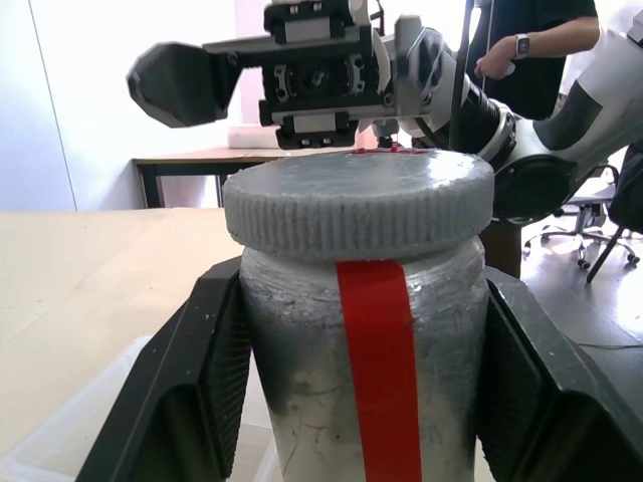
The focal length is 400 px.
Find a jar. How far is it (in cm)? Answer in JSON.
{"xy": [367, 381], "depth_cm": 6.5}
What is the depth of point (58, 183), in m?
0.877
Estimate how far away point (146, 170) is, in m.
1.176
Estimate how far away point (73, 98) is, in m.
0.910
